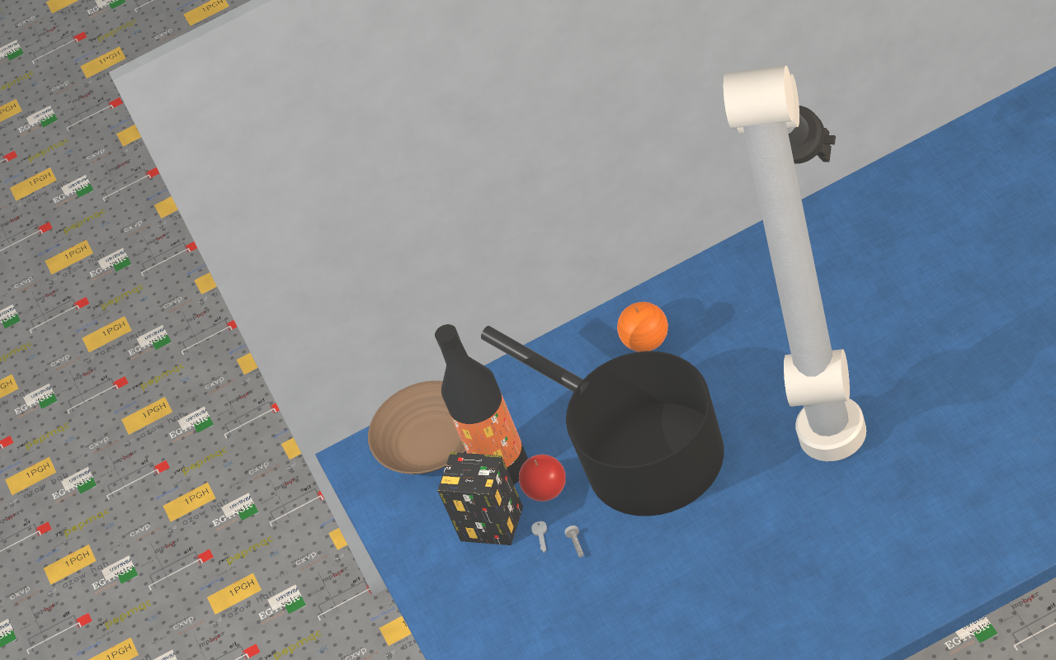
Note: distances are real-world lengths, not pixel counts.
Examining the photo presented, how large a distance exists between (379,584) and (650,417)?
1.068 metres

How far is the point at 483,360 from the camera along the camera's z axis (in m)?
4.857

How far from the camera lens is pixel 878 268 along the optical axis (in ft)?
13.976

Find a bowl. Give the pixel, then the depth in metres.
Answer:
[414,431], 4.277 metres

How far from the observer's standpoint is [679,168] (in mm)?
4758

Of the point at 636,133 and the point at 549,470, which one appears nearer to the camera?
the point at 549,470

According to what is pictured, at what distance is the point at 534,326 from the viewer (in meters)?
4.856

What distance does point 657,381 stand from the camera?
416.0 cm

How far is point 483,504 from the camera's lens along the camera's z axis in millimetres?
4042

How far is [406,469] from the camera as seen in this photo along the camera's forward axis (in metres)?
4.218

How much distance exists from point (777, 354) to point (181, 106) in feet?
3.005

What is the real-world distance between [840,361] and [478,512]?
0.534m

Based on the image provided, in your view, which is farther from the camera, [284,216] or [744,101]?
[284,216]

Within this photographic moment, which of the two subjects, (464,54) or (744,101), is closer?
(744,101)

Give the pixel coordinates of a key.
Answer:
(540, 533)

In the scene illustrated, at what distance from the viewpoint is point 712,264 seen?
4.343 meters

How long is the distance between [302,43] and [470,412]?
0.619 m

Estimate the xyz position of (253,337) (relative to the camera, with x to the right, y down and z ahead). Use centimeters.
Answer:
(-42.3, 1.1, 460.9)

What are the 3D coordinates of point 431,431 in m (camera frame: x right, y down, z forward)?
(-0.137, 0.144, 4.269)
